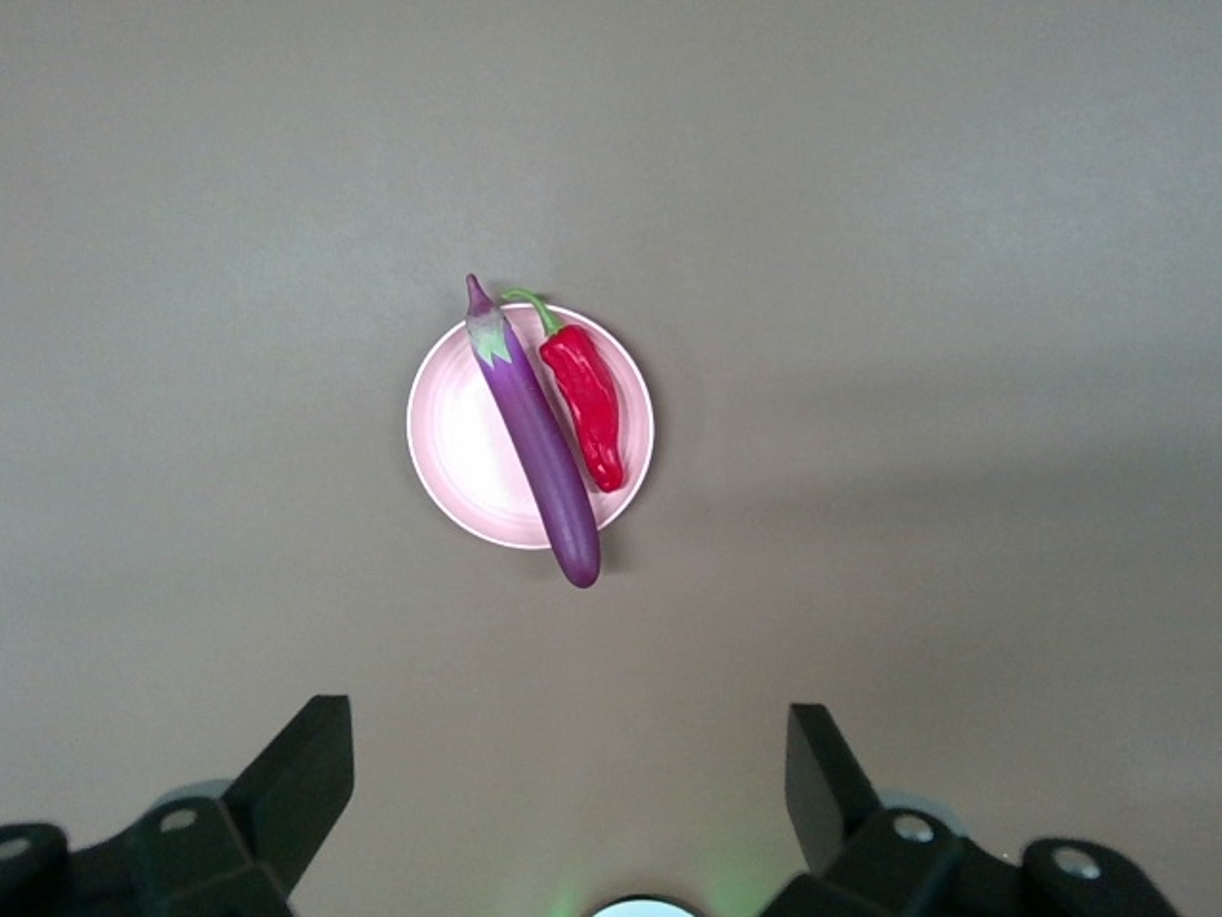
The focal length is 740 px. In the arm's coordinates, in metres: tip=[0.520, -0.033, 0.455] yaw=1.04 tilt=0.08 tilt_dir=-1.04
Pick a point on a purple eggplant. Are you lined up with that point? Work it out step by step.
Purple eggplant: pixel (537, 453)
Going straight down, the gripper lands at: (625, 458)
Error right in the picture ≈ -0.064 m
Error up in the picture ≈ 0.011 m
Picture right, in the arm's axes = (cos(yaw), sin(yaw)) = (cos(1.04), sin(1.04)) = (0.506, 0.862)
Picture up, in the arm's axes = (-sin(yaw), cos(yaw)) = (-0.862, 0.506)
Move = error right * picture right + error up * picture up = -0.064 * (0.506, 0.862) + 0.011 * (-0.862, 0.506) = (-0.042, -0.050) m
Goal = tip + move = (0.520, -0.033) + (-0.042, -0.050) = (0.478, -0.083) m
Length of the move = sqrt((-0.042)^2 + (-0.050)^2) = 0.065 m
Lined up (within 0.02 m)? 0.065 >= 0.02, so no
